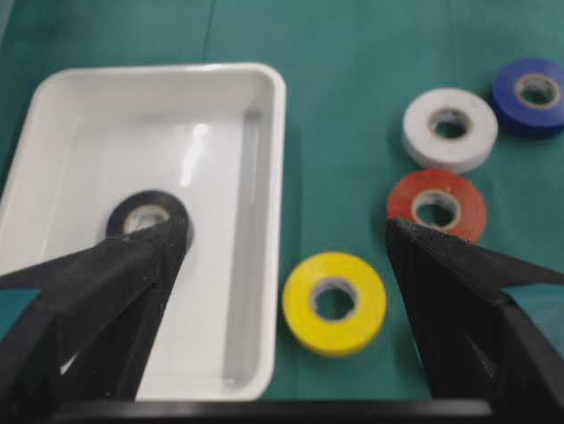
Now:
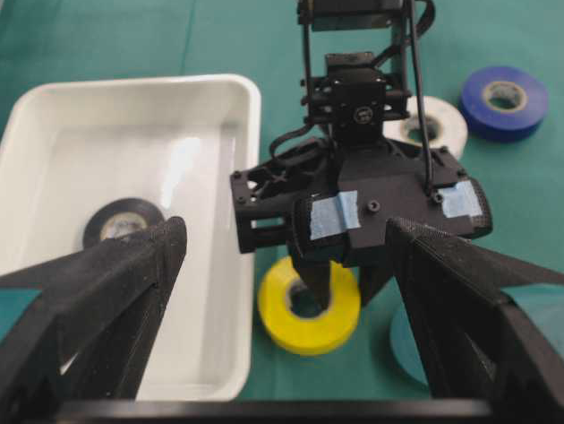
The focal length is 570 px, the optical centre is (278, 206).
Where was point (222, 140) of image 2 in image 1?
[245, 131]
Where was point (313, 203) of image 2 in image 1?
moved
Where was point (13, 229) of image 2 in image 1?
[36, 219]
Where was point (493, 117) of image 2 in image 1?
[524, 113]
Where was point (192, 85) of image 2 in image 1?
[215, 74]
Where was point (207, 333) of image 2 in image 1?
[229, 331]
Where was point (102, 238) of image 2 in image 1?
[124, 231]
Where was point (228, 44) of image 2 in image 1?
[252, 28]
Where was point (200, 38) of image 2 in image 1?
[223, 22]
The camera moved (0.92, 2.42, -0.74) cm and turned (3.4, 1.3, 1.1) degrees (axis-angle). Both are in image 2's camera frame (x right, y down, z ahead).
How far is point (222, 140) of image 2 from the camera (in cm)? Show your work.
Same point in image 1: (245, 131)
Lens distortion: small
Corrected for the turn = (245, 131) rotated by (-3.4, -1.3, -1.1) degrees = (231, 166)
Parallax in y = 166 − 140 = 26 px
Pixels from centre = 166 − 206 = -40 px
Depth = (focal length × move down − pixels from centre × move ahead) / parallax = (570 × 2.42 − (-40) × (-0.74)) / 26 = (1379.4 − 29.6) / 26 = 1349.8 / 26 = 51.9 cm
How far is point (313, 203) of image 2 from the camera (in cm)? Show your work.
Same point in image 1: it moved, so can't triangulate
Estimated depth ≈ 28.8 cm
